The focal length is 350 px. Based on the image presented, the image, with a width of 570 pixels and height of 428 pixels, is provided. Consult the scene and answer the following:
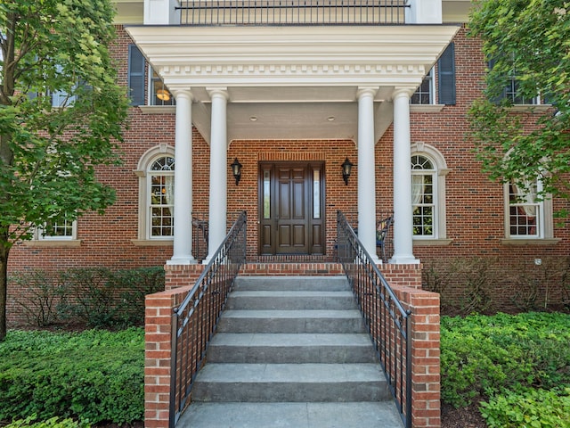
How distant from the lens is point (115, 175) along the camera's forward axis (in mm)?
8500

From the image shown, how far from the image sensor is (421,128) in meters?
8.65

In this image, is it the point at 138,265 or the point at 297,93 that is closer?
the point at 297,93

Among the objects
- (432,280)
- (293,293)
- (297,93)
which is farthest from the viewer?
(432,280)

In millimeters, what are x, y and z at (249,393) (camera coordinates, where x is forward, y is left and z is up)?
(3299, 328, -1672)

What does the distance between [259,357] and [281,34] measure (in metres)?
4.38

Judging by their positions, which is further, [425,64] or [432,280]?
[432,280]

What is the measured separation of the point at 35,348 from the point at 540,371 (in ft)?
22.5

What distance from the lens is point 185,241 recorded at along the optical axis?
546 cm

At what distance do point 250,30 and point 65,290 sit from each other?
6.32 meters

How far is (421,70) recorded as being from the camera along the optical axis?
545cm

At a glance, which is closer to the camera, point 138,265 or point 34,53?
point 34,53

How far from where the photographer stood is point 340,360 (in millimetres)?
3711

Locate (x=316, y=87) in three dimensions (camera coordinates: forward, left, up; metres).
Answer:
(5.60, -0.50, 1.99)

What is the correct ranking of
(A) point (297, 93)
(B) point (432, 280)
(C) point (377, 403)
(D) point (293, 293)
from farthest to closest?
(B) point (432, 280) > (A) point (297, 93) > (D) point (293, 293) > (C) point (377, 403)

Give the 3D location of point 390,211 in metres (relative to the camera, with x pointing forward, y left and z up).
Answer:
(7.91, -2.36, 0.05)

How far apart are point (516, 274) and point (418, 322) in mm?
6774

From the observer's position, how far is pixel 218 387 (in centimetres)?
330

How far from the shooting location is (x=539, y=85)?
552 cm

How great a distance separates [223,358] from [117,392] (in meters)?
1.02

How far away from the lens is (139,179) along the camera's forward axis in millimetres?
8562

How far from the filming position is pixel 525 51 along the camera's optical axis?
17.9 feet

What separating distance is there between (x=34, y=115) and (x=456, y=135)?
28.2 feet
